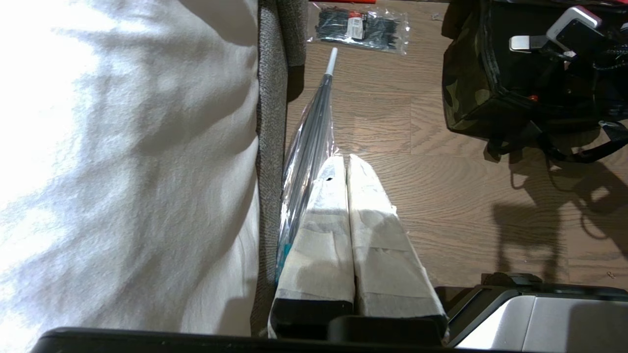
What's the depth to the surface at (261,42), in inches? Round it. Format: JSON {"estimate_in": 14}
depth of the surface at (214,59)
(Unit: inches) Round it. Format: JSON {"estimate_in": 8}
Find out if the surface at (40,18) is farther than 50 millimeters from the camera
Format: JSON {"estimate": true}
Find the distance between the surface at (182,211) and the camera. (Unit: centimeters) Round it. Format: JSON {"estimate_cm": 16}
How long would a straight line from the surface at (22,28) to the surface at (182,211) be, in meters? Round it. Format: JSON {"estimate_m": 0.09}
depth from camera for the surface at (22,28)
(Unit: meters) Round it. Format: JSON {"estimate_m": 0.10}
